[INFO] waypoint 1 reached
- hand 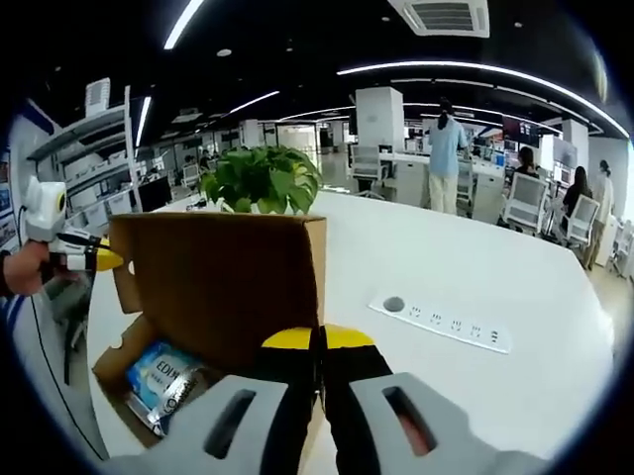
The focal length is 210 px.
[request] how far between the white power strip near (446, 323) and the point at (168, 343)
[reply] Estimated: 1.5 ft.
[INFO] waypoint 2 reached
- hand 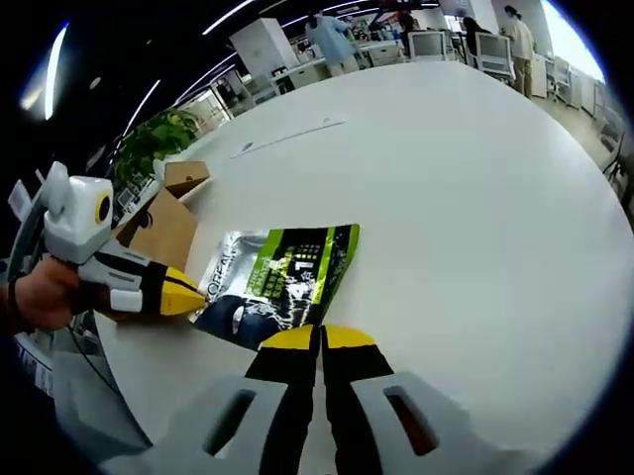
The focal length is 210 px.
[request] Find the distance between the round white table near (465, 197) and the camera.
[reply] It's 0.5 ft away.
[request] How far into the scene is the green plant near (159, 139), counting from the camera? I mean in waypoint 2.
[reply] Roughly 1.7 ft.
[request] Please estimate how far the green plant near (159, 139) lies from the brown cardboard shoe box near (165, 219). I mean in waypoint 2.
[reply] I'd say 1.7 ft.
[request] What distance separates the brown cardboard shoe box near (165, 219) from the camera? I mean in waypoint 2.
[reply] That's 0.8 ft.
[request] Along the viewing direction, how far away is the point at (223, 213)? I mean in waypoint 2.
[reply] 1.0 ft from the camera.
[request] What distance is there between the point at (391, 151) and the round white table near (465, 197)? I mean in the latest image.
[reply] Estimated: 0.4 ft.
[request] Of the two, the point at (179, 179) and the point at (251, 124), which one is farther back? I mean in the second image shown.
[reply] Probably the point at (251, 124).
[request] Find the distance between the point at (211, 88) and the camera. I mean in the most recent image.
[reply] Approximately 13.9 ft.
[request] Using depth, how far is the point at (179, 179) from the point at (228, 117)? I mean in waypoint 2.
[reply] ~18.1 ft
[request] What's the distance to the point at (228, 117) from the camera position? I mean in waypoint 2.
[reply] Its depth is about 14.6 ft.
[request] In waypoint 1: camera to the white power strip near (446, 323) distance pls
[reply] Approximately 0.9 ft.
